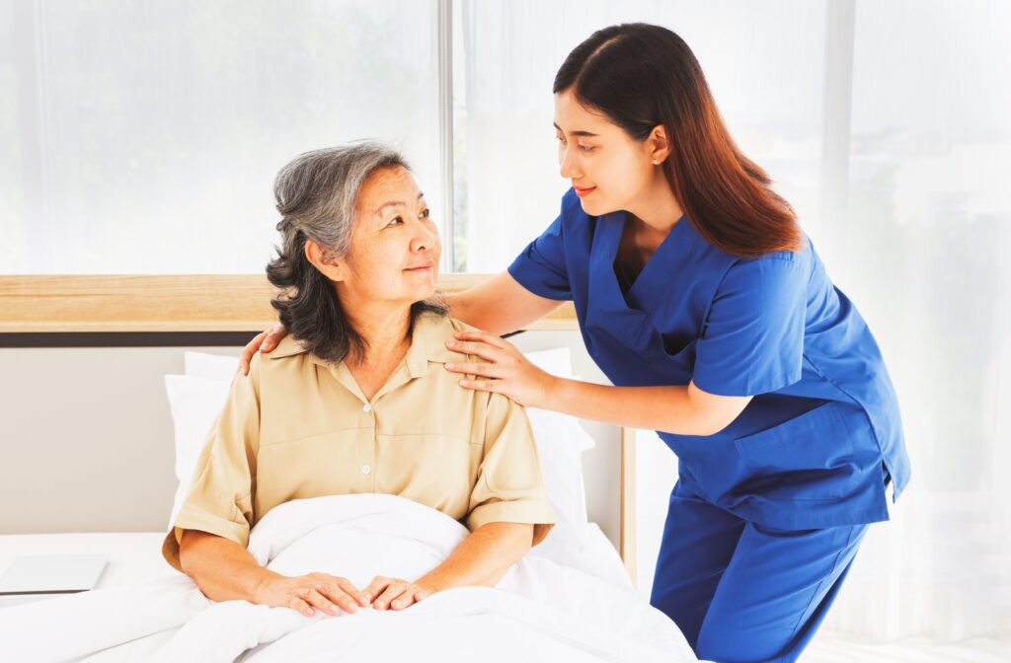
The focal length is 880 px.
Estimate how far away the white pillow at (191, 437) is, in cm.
208.2
